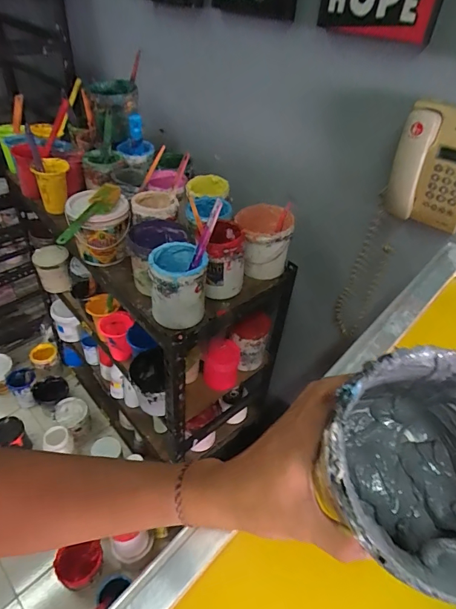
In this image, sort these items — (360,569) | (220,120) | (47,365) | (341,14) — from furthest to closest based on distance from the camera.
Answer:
1. (47,365)
2. (220,120)
3. (341,14)
4. (360,569)

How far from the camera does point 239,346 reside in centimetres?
99.9

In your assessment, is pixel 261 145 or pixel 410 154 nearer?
pixel 410 154

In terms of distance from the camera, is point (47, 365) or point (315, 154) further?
point (47, 365)

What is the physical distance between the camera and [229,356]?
968mm

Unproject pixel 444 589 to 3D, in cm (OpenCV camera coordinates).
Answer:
(10.4, 13.6, 19.0)

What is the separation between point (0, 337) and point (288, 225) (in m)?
1.492

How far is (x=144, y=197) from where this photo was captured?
2.937ft

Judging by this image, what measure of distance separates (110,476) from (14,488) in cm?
7.4

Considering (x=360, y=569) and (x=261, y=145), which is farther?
(x=261, y=145)

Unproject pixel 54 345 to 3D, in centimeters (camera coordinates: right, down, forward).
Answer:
(-72.6, 17.3, 165.4)

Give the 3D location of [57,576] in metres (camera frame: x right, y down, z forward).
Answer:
(-0.489, 0.781, 1.139)

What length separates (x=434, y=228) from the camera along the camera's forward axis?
696mm

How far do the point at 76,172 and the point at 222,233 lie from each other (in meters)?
0.460

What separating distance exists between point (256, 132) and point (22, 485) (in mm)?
1058

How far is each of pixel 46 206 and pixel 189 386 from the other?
23.22 inches

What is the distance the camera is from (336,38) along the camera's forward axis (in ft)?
2.267

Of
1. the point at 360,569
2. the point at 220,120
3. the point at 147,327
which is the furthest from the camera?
the point at 220,120

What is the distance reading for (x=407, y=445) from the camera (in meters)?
0.323

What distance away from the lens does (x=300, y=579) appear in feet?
1.202

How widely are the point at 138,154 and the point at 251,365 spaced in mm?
639

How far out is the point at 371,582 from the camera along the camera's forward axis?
0.354m

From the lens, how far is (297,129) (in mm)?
1103
